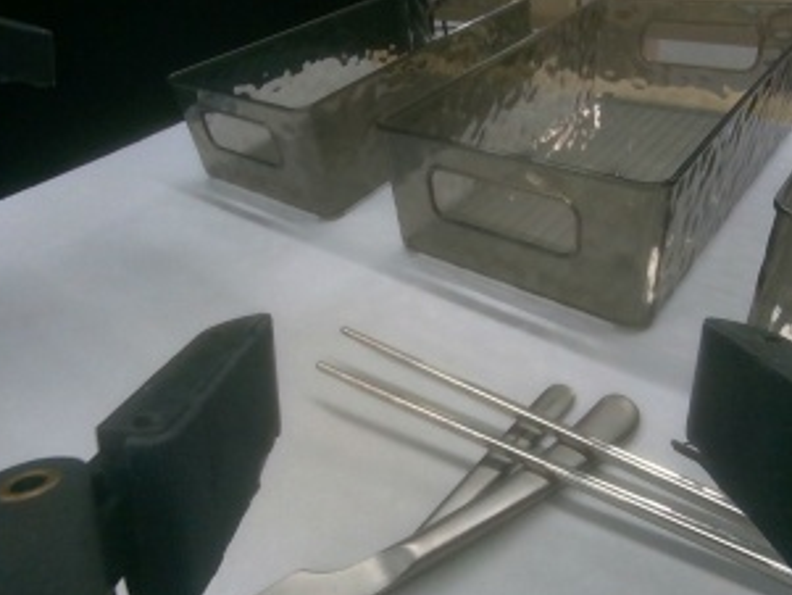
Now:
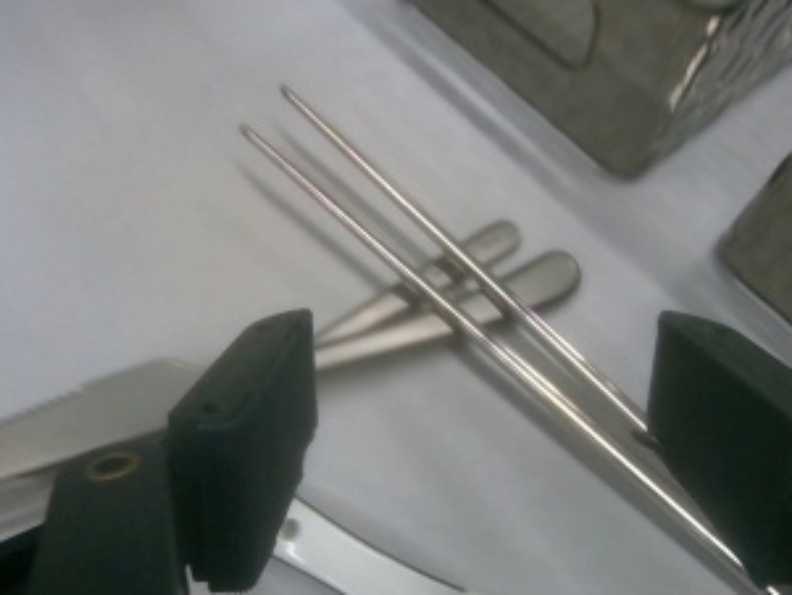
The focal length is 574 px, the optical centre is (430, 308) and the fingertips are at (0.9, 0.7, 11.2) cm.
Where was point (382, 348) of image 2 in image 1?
[492, 515]
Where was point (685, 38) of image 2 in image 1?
[650, 208]
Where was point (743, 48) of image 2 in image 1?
[690, 210]
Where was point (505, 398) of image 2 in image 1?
[619, 531]
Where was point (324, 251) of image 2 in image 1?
[410, 447]
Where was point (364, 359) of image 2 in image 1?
[478, 530]
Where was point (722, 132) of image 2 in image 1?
[698, 277]
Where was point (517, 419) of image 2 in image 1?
[637, 550]
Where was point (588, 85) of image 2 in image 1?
[585, 266]
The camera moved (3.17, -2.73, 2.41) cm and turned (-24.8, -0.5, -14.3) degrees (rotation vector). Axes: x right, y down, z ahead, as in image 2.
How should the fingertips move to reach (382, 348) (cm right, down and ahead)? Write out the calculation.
In image 1: (492, 515)
Lens distortion: small
Corrected for the turn = (492, 515) rotated by (24.8, 0.5, 14.3) degrees = (473, 269)
Disparity in x = 473 − 382 = 91 px
Pixels from centre = 473 − 430 = 43 px
Depth = (focal length × move right − pixels from centre × move ahead) / disparity = (574 × 3.17 − 43 × 2.41) / 91 = (1819.58 − 103.63) / 91 = 1715.95 / 91 = 18.9 cm
Right of the camera = (x − centre x) × depth / focal length = (382 − 430) × 18.9 / 574 = -1.6 cm
Down from the camera = (y − centre y) × depth / focal length = (348 − 308) × 18.9 / 574 = 1.3 cm
From the fingertips = (right, down, depth) − fingertips = (-1.6, 1.3, 18.9) − (0.9, 0.7, 11.2) = (-2.5, 0.6, 7.7) cm
If I closed now, would that point be between the fingertips? no
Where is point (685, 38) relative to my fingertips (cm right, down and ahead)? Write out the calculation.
In image 1: (650, 208)
Lens distortion: small
Corrected for the turn = (650, 208) rotated by (24.8, 0.5, 14.3) degrees = (749, -11)
Disparity in x = 749 − 685 = 64 px
Pixels from centre = 749 − 430 = 319 px
Depth = (focal length × move right − pixels from centre × move ahead) / disparity = (574 × 3.17 − 319 × 2.41) / 64 = (1819.58 − 768.79) / 64 = 1050.79 / 64 = 16.4 cm
Right of the camera = (x − centre x) × depth / focal length = (685 − 430) × 16.4 / 574 = 7.3 cm
Down from the camera = (y − centre y) × depth / focal length = (38 − 308) × 16.4 / 574 = -7.7 cm
From the fingertips = (right, down, depth) − fingertips = (7.3, -7.7, 16.4) − (0.9, 0.7, 11.2) = (6.4, -8.4, 5.2) cm
If I closed now, would that point be between the fingertips? no
